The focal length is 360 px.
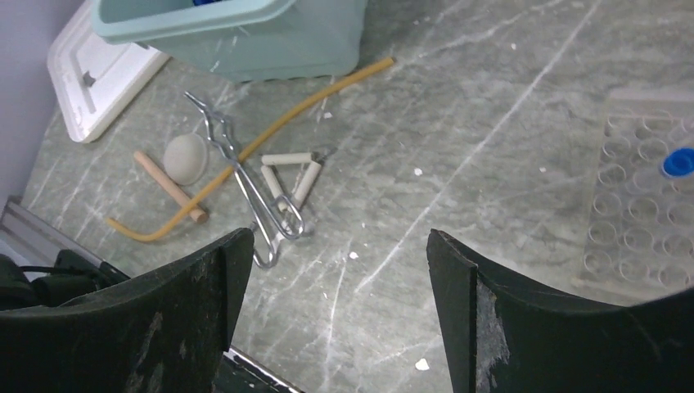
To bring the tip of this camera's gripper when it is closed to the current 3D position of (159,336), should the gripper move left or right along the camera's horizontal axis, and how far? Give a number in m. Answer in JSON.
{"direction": "left", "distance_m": 0.038}

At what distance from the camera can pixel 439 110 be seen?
1.029 ft

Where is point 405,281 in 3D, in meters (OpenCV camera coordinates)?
(0.044, 0.073, 0.302)

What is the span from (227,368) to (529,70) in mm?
396

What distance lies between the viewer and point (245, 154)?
0.391 metres

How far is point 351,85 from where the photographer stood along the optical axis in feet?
1.162

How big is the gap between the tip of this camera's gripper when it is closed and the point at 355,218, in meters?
0.181

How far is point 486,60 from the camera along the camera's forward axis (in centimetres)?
30.3

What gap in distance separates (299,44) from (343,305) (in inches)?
8.90

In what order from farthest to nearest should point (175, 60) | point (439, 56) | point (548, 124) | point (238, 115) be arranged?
point (175, 60) → point (238, 115) → point (439, 56) → point (548, 124)

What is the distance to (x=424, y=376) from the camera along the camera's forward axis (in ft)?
0.930

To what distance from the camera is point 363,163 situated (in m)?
0.335

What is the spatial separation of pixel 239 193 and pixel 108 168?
0.804ft

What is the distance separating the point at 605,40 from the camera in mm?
269

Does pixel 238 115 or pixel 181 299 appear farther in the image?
pixel 238 115

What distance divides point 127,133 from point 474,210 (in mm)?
469

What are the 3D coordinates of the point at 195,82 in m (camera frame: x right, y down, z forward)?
(-0.201, -0.143, 0.448)

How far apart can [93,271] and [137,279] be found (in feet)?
1.536

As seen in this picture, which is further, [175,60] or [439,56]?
[175,60]

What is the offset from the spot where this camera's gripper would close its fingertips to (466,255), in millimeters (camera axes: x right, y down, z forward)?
(41, 0, -39)

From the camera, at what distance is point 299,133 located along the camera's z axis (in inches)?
14.59

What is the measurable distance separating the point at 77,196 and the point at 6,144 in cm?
17.5

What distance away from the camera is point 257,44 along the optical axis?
28.9 cm

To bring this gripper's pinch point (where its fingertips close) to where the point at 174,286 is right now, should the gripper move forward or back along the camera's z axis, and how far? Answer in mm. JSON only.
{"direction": "back", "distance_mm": 62}

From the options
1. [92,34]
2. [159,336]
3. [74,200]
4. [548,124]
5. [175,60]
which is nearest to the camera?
[159,336]

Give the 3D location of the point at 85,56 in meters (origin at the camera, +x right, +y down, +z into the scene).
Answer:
(-0.425, -0.220, 0.557)

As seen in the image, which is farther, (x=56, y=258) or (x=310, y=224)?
(x=56, y=258)
